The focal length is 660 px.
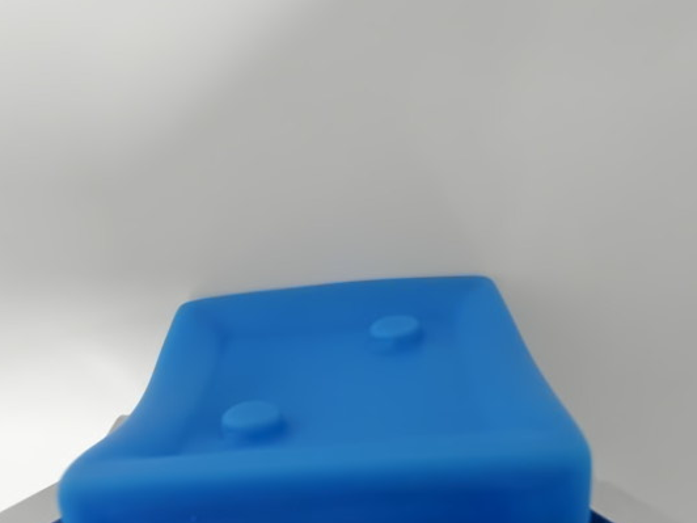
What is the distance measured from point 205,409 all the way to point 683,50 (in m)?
0.088

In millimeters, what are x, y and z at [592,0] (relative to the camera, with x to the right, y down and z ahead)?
(37, -39, 100)

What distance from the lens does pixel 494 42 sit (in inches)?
4.00

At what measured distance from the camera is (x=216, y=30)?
0.332 feet

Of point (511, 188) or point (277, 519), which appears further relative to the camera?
point (511, 188)

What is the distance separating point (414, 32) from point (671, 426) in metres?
0.083

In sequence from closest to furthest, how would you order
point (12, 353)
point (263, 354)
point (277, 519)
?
1. point (277, 519)
2. point (263, 354)
3. point (12, 353)

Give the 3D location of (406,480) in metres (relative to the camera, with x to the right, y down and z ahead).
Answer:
(0.006, 0.023, 0.069)

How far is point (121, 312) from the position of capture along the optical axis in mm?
115

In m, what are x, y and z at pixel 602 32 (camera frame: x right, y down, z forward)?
(0.038, -0.035, 0.101)

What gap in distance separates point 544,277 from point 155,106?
69mm

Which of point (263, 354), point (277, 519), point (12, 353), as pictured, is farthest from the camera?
point (12, 353)

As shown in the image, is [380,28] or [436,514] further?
[380,28]

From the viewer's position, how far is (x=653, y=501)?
4.95 inches

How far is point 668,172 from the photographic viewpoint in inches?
4.22

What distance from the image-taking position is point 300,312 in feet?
0.332

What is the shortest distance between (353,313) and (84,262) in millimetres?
47

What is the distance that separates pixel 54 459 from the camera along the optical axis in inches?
4.86

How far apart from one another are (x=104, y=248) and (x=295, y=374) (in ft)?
0.144

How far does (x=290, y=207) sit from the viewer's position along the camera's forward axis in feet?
0.358

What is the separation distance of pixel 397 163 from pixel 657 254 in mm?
46

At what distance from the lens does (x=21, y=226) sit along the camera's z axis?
0.362 ft
